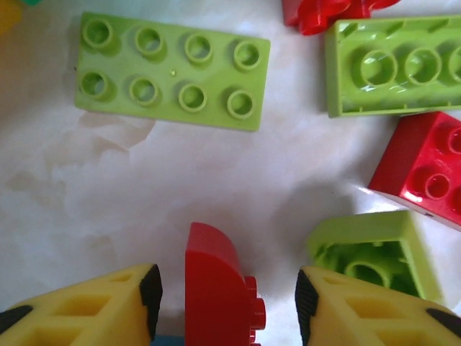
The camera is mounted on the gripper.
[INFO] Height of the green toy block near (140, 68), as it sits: 1.5 cm
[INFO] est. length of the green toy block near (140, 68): 6.2 cm
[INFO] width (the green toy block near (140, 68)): 3.1 cm
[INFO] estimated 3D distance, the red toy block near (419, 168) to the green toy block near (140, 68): 10.0 cm
